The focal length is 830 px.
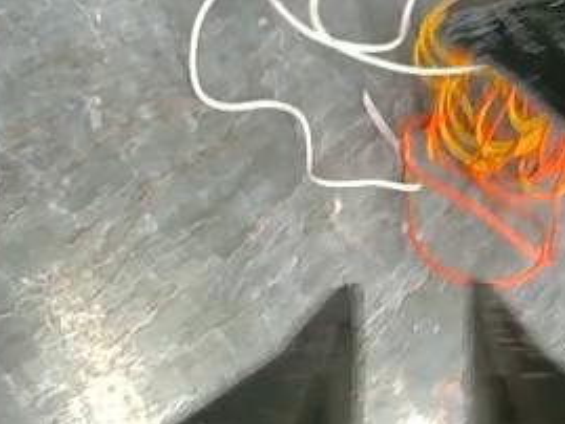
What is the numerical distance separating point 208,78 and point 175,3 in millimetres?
28

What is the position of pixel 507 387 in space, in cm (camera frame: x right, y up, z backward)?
(2.6, -2.1, -9.5)

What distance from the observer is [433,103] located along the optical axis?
32.5 centimetres

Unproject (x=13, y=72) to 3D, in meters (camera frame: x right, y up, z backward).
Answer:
(-0.079, 0.042, -0.263)

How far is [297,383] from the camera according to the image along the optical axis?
3.94 inches

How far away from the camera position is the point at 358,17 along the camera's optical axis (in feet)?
1.078

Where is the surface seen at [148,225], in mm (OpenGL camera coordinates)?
(-42, -4, -278)

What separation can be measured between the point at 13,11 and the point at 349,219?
13.4cm

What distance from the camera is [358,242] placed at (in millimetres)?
316

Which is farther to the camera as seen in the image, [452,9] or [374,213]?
[374,213]

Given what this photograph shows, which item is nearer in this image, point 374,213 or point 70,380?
point 70,380

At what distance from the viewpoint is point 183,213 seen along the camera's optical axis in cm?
28.4

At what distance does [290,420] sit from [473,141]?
0.887 ft

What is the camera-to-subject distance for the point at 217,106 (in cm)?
29.4

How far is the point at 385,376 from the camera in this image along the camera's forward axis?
0.315 m

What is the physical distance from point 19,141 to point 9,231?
1.08 inches

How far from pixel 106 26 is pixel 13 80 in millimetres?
35

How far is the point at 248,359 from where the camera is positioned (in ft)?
0.948

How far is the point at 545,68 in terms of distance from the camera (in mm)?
240

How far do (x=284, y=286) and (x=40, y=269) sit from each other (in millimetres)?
82
